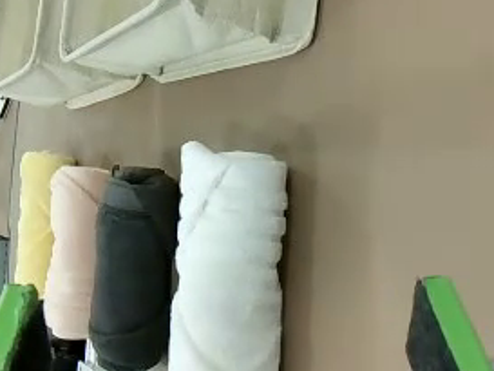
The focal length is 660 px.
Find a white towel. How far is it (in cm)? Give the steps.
Pixel: (228, 297)
Edge pixels: (180, 285), (279, 290)
Size in pixels = sqrt((279 - 180)**2 + (290 - 285)**2) = 99 px
Physical size ~ 7.4 cm
Depth = focal length * physical size / size in pixels = 660 * 7.4 / 99 = 49.3 cm
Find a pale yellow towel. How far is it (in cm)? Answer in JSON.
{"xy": [35, 232], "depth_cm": 90.8}
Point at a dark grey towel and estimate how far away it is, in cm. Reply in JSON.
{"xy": [136, 232], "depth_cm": 61.3}
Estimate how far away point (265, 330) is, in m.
0.468
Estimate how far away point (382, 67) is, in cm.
44.4
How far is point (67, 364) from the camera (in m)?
1.186
